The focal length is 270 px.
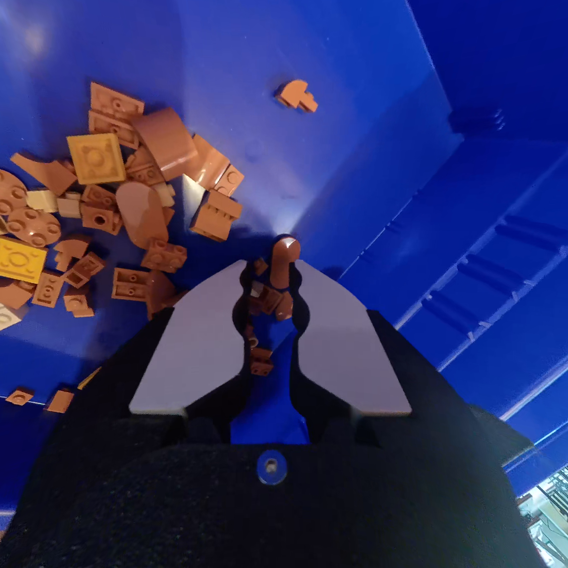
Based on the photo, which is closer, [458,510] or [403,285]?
[458,510]

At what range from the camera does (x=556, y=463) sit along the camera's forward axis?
0.36 metres

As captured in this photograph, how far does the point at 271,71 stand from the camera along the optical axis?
107 mm

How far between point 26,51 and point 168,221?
0.07 metres

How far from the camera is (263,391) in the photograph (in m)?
0.18

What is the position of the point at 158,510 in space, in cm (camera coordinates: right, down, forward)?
(-2.1, 3.7, 4.3)

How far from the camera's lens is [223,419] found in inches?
2.83

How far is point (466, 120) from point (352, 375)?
0.15 m

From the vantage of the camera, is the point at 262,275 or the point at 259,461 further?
the point at 262,275

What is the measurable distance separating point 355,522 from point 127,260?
12.4 centimetres

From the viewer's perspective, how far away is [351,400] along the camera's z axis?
66 millimetres

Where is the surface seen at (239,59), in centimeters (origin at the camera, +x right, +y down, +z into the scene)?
(-1.8, -8.6, 10.1)

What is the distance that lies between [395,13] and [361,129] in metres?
0.04

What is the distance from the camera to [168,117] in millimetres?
94

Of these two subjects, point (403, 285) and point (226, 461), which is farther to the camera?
point (403, 285)

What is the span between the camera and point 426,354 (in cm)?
12.6

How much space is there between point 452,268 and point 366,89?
9.4 centimetres

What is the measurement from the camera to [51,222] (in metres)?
0.10

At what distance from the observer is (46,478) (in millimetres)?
49

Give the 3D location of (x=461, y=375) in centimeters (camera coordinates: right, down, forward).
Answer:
(7.3, 3.8, 11.5)

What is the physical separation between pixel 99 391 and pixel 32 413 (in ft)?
0.39
